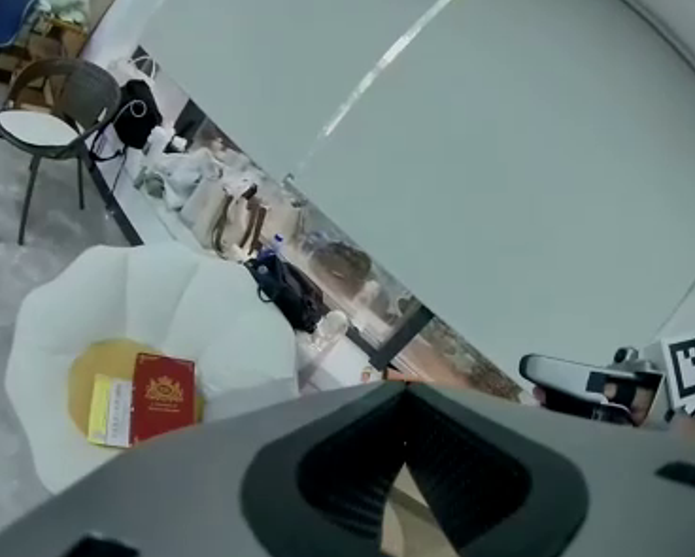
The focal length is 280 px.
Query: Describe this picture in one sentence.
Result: A tilted view past a gripper shows a flower-shaped cushion with a red booklet and a yellow and white item on it, next to a long row of bags and clutter, with a chair in the corner.
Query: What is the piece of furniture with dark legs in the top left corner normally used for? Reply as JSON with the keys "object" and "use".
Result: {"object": "chair", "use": "sitting on"}
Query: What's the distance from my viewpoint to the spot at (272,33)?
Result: 1121 millimetres.
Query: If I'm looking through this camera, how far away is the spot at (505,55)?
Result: 836 millimetres.
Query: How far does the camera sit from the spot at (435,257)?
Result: 1080 millimetres.
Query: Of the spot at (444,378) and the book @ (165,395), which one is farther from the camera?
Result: The spot at (444,378).
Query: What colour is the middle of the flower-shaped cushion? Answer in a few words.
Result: Golden yellow
